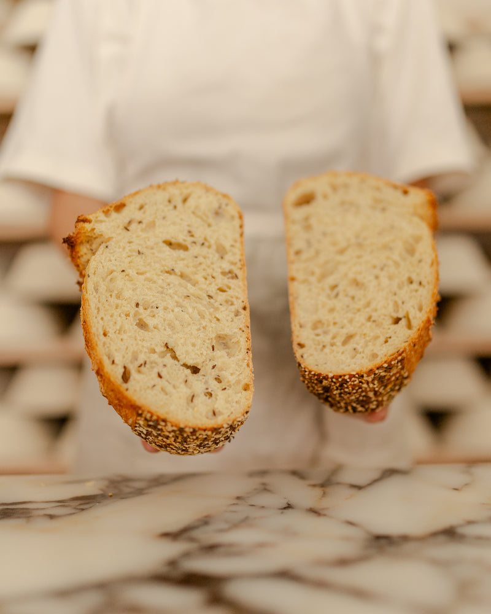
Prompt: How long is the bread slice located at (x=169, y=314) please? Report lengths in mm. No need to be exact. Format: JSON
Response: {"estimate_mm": 230}

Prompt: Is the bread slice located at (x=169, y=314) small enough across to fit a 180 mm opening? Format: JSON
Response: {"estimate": true}

